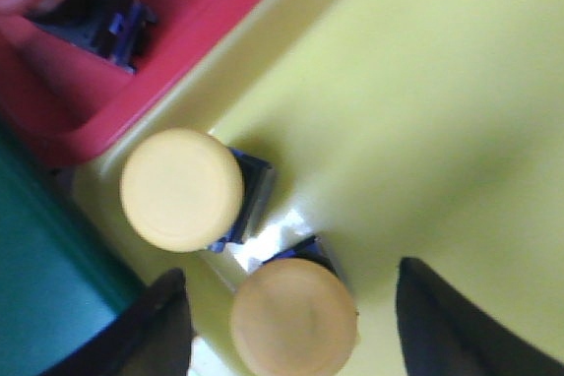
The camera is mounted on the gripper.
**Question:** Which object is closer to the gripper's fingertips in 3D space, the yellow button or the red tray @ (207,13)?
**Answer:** yellow button

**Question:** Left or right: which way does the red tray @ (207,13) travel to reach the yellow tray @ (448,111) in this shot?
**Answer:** right

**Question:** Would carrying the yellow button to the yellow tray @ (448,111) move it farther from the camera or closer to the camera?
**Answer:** farther

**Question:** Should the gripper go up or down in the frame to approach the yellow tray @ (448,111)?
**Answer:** up

